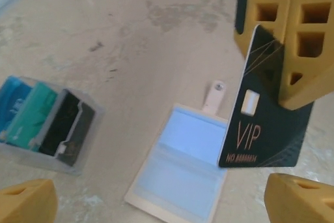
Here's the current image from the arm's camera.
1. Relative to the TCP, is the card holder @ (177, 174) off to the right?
Yes.
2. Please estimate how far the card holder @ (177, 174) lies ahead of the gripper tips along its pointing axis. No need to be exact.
18 centimetres forward.
